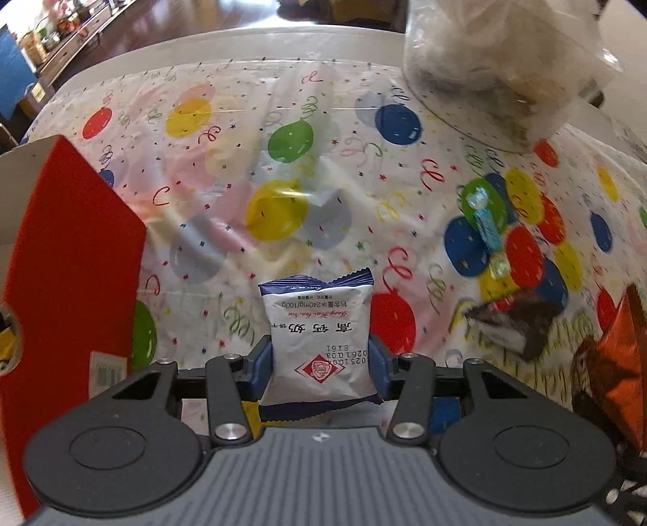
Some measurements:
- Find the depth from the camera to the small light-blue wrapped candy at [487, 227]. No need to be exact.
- about 20 cm
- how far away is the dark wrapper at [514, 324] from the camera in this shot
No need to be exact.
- about 16 cm
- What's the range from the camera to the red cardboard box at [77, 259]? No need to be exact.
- about 12 cm
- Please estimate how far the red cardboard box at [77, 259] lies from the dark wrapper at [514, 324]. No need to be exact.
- about 25 cm
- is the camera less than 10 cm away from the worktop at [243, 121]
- no
